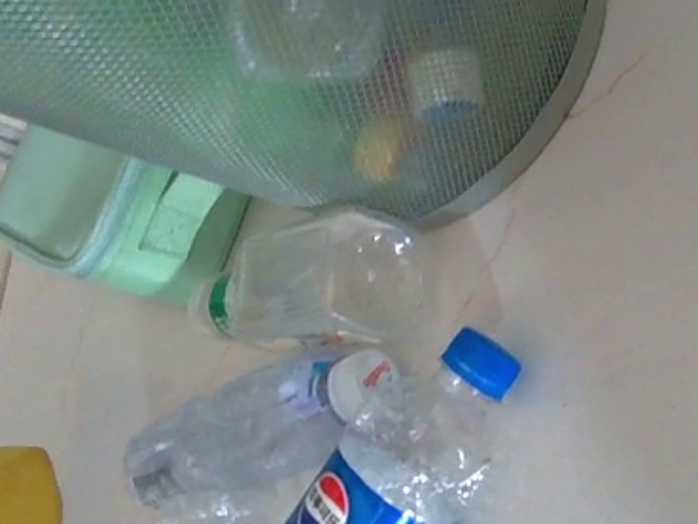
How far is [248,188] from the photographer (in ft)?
1.12

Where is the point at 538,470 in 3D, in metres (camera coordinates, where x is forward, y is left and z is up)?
(0.297, -0.076, -0.083)

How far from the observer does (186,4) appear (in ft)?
0.74

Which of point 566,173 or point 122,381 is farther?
point 122,381

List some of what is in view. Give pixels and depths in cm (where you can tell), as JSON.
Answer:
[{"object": "crushed clear bottle", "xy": [320, 277]}, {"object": "pepsi bottle", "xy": [392, 506], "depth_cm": 28.6}, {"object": "crumpled clear bottle", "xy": [222, 428]}]

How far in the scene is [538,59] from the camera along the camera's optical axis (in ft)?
1.00

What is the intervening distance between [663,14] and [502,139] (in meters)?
0.09

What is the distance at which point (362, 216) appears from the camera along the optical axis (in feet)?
1.14

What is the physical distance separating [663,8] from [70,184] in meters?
0.38

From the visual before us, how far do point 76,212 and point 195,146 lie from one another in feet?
0.72

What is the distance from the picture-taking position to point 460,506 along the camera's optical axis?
0.990 feet

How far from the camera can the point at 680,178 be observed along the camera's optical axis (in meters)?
0.28

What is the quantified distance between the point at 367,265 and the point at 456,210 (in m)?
0.05

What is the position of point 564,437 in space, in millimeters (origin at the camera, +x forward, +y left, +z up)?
(293, -86, -70)

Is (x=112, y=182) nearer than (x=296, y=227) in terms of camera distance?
No

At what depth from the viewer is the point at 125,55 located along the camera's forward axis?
24.0 centimetres

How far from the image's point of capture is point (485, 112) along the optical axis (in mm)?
308

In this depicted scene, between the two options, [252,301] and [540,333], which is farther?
[252,301]
